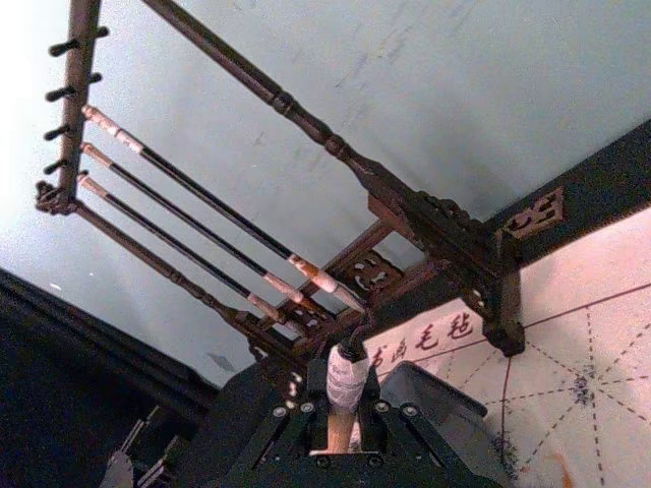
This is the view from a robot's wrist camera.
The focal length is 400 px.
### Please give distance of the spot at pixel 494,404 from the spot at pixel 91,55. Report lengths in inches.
~13.6 inches

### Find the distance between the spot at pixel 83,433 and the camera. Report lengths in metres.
~0.865 metres

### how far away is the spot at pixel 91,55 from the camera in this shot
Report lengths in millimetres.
~273 millimetres

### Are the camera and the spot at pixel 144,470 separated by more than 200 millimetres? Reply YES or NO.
YES

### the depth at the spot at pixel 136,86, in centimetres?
~42.0 centimetres

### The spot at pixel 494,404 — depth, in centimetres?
~23.3 centimetres

